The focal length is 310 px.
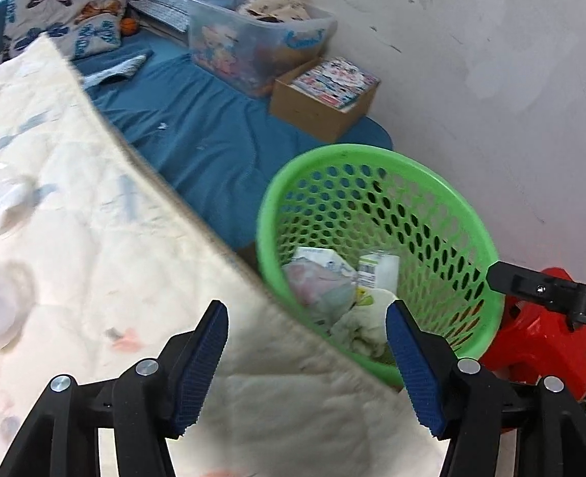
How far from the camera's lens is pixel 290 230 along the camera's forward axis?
0.392 meters

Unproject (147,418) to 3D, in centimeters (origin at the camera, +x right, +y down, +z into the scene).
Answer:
(-3.3, 4.0, 5.7)

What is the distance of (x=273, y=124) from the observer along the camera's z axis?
78.4cm

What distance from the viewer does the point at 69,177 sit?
0.208m

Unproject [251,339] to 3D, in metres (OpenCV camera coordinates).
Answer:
(-0.024, 0.059, 0.175)

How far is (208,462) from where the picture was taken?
13.0cm

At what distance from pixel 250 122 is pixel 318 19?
14.17 inches

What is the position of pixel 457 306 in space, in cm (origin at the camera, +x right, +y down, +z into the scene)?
(19.5, 8.3, 33.3)

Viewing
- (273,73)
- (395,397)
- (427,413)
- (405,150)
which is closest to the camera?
(427,413)

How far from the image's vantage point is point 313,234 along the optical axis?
17.46 inches

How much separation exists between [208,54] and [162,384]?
101.5 cm

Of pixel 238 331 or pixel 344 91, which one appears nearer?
pixel 238 331

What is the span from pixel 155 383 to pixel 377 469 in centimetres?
14.7

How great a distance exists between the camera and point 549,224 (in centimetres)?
68.6

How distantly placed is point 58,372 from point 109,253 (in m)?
0.087

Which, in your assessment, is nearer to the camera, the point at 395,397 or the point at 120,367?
the point at 120,367

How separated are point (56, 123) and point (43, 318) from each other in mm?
207

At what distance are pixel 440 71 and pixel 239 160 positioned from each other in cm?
58.9

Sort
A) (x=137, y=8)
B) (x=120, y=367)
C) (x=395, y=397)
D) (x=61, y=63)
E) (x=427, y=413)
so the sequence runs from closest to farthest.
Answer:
(x=427, y=413) < (x=120, y=367) < (x=395, y=397) < (x=61, y=63) < (x=137, y=8)

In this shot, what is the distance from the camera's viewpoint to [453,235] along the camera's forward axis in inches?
14.11

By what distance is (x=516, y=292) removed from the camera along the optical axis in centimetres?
15.0

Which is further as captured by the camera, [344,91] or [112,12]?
[112,12]

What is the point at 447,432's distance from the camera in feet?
0.198
